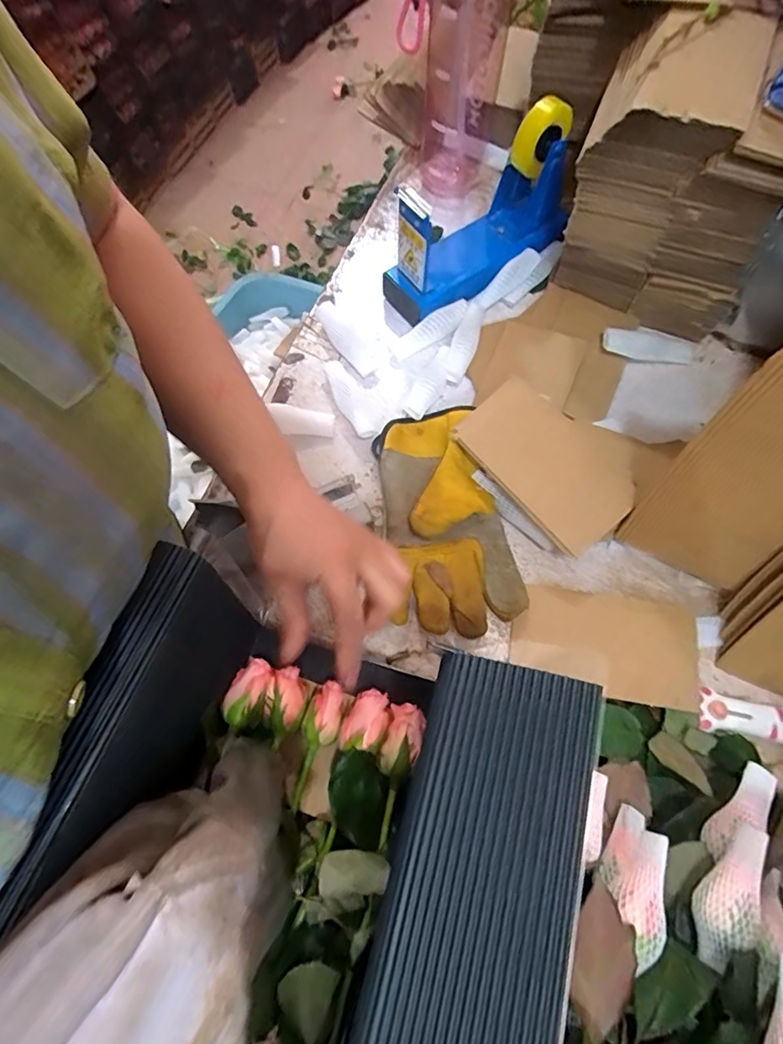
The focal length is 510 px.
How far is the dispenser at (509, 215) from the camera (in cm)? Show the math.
Opposite edges: (571, 108), (393, 309)
Real size ≈ 25.3 cm
Apparent size = √((571 − 393)² + (309 − 108)²) = 268 px
Distance from the camera = focal length × real size / apparent size = 510 × 25.3 / 268 = 48.1 cm
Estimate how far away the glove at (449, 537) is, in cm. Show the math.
Opposite edges: (410, 419), (478, 639)
Real size ≈ 19.2 cm
Apparent size = √((478 − 410)² + (639 − 419)²) = 230 px
Distance from the camera = focal length × real size / apparent size = 510 × 19.2 / 230 = 42.6 cm
